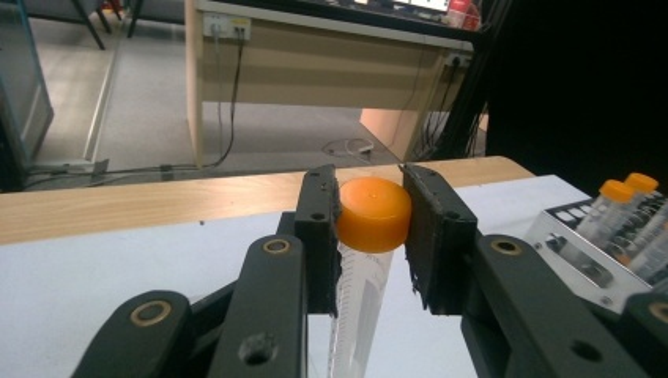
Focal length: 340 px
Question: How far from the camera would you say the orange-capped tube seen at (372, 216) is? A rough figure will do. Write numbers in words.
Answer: Ninety-two millimetres.

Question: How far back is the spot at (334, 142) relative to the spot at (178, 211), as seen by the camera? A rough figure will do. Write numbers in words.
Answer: One thousand seven hundred sixty-three millimetres.

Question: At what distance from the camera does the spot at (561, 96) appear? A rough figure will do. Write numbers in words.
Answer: One thousand one hundred fifty-four millimetres.

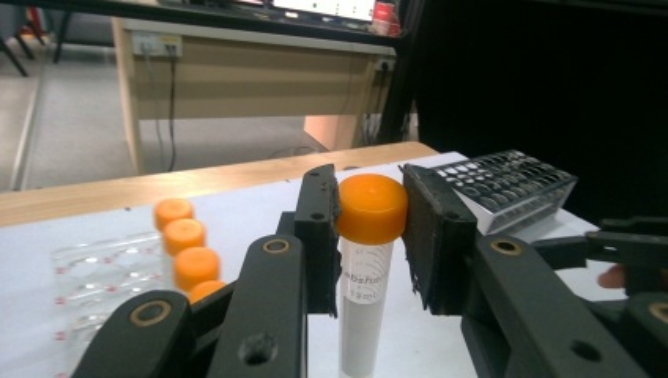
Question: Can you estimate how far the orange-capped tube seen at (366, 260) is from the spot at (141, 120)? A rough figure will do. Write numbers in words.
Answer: One thousand five hundred ninety-four millimetres.

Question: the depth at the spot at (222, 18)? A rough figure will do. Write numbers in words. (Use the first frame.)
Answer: One thousand two hundred sixty-five millimetres.

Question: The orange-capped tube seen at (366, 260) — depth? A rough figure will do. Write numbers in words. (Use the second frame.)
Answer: One hundred six millimetres.

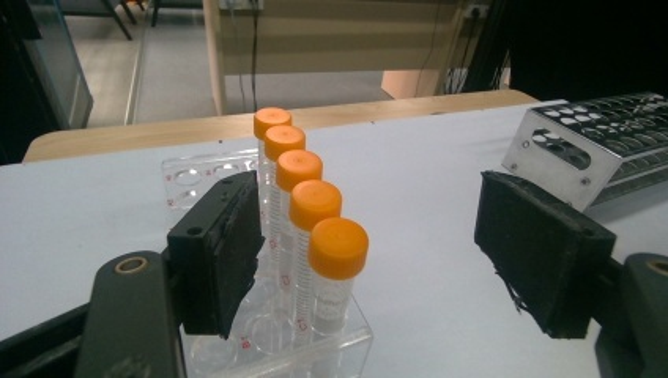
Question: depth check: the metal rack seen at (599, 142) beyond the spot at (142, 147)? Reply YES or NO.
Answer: NO.

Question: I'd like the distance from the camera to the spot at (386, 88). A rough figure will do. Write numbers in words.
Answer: Two thousand four hundred twenty-four millimetres.

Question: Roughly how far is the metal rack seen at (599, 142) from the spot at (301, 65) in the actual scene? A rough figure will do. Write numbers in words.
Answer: One thousand four hundred eight millimetres.

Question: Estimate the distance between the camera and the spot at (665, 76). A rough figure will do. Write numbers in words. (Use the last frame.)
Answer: Nine hundred fourteen millimetres.

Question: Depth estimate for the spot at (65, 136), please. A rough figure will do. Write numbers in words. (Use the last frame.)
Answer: Four hundred four millimetres.

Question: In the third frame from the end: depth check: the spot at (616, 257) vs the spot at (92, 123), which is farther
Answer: The spot at (92, 123).

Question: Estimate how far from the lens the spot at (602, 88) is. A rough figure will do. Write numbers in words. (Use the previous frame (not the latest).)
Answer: Nine hundred thirty millimetres.

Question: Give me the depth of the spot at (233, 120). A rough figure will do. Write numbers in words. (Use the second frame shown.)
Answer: Two thousand four hundred eighty-five millimetres.

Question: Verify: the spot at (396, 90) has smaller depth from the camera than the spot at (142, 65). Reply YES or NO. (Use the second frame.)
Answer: NO.

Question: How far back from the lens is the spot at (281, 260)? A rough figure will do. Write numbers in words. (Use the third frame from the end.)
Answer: Sixty-six millimetres.

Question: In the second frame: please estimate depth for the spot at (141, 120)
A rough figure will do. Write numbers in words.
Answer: One thousand four hundred thirty-six millimetres.

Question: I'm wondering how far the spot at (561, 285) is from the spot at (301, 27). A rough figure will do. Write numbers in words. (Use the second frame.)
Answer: One thousand five hundred fifty-eight millimetres.

